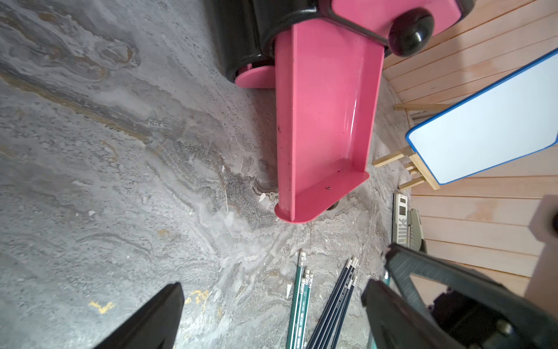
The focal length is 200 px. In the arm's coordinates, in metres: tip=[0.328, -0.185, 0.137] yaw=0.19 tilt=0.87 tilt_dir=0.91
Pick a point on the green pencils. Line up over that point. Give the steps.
Green pencils: pixel (298, 301)
Spot straight below the gripper: (188, 241)
Gap right in the image ≈ 0.151 m
Gap up in the image ≈ -0.101 m
Image right, in the arm's axes = (cos(yaw), sin(yaw)) = (cos(0.19), sin(0.19)) = (0.982, 0.189)
Image up, in the arm's axes = (-sin(yaw), cos(yaw)) = (-0.189, 0.982)
Move = gap right × image right + gap up × image up = 0.151 × (0.982, 0.189) + (-0.101) × (-0.189, 0.982) = (0.167, -0.071) m
Target = tip + move = (0.328, -0.185) + (0.167, -0.071) = (0.495, -0.256) m
Length of the move = √(0.167² + (-0.071)²) = 0.181 m
Lined up before the move (within 0.02 m)? 0.181 ≥ 0.02, so no
